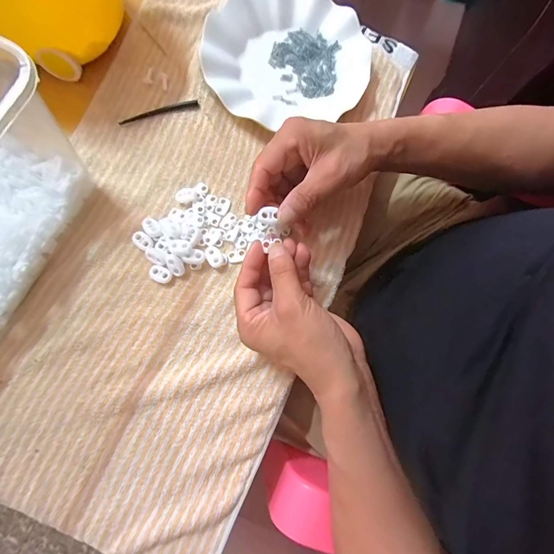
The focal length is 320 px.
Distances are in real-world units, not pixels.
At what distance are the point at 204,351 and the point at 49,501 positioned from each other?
0.586 feet

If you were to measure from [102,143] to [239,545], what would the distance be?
834 mm

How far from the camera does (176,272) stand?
31.2 cm

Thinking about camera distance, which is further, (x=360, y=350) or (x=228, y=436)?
(x=228, y=436)

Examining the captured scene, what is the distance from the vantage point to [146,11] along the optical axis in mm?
367

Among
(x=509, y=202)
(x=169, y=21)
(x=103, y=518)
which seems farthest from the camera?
(x=169, y=21)

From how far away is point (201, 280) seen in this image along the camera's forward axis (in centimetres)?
31.9

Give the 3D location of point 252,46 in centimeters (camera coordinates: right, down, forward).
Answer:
(-2.9, -26.6, 36.9)

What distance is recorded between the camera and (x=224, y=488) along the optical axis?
284mm

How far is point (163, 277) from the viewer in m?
0.31

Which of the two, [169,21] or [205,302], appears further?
[169,21]

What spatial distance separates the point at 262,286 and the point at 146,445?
0.18m

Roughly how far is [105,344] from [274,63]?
0.35m

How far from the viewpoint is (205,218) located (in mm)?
329

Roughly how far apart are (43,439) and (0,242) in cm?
17.6

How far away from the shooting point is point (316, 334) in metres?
0.23

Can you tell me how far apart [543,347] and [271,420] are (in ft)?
0.72

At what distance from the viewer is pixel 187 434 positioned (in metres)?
0.29

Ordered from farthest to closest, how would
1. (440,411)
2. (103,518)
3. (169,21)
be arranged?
1. (169,21)
2. (103,518)
3. (440,411)

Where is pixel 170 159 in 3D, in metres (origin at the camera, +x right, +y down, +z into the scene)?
(-0.113, -0.125, 0.339)

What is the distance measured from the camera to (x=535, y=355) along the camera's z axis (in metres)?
0.21

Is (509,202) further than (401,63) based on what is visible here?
No

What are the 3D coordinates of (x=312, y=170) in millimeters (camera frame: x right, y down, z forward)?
(30, -90, 268)
